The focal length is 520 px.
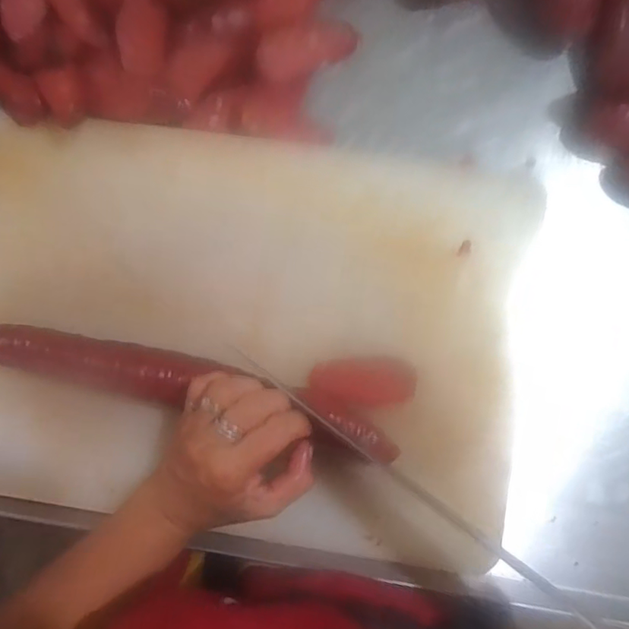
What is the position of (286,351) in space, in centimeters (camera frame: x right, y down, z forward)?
(-2.2, 2.9, 39.2)

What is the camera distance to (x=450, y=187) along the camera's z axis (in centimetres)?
39.6

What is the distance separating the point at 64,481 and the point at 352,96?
1.237 feet

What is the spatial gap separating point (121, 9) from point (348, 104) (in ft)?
0.592

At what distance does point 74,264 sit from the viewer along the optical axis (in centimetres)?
38.9

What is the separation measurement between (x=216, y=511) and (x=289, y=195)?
0.237 meters

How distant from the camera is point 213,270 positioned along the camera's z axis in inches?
15.77

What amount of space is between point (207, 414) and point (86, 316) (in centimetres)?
14.5

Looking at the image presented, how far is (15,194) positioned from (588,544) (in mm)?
533

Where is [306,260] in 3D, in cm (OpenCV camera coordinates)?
(-0.7, -4.0, 40.1)

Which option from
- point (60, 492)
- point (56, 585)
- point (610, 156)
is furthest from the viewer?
point (610, 156)

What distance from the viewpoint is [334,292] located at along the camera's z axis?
39.9cm

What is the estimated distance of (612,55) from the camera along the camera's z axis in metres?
0.418

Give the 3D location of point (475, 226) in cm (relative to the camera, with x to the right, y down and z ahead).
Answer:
(11.5, -6.2, 39.5)

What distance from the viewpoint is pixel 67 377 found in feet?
1.169

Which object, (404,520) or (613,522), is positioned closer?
(404,520)

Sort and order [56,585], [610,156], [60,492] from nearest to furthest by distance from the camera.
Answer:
[56,585], [60,492], [610,156]

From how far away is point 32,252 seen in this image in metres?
0.385

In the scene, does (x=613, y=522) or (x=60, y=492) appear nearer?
(x=60, y=492)

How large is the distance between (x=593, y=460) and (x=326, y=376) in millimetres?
244

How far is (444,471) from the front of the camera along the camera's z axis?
388 millimetres

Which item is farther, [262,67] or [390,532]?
[262,67]

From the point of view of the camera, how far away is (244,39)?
1.341 feet
